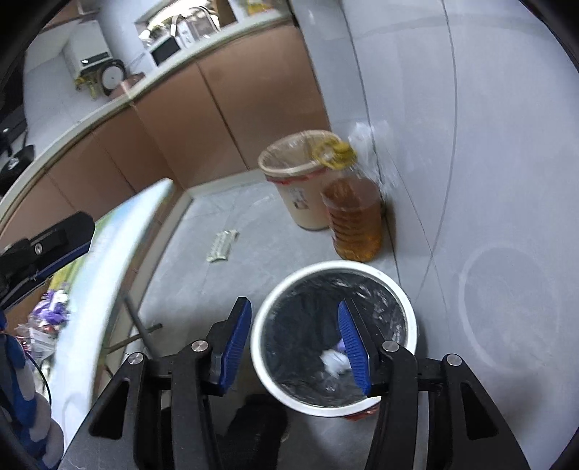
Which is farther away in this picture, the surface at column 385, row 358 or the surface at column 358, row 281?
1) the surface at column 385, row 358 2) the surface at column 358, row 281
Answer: 2)
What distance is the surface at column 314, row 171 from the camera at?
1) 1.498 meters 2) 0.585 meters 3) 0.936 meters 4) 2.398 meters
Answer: 2)
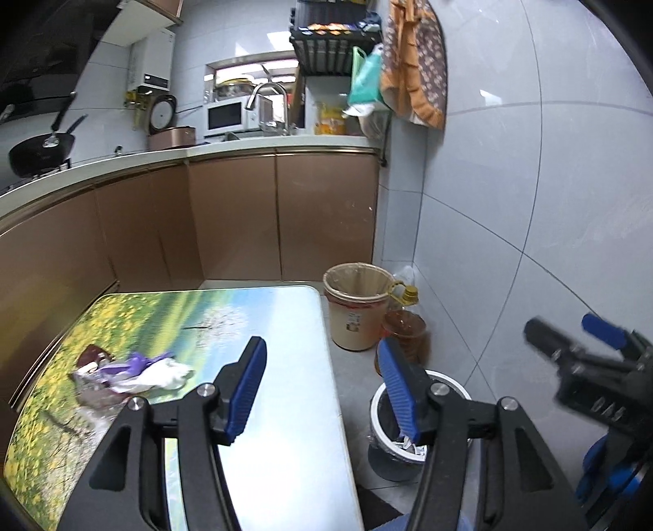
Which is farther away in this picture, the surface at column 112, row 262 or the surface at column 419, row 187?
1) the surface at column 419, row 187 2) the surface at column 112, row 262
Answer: 1)
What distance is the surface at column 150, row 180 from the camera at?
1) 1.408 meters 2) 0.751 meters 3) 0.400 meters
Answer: 2)
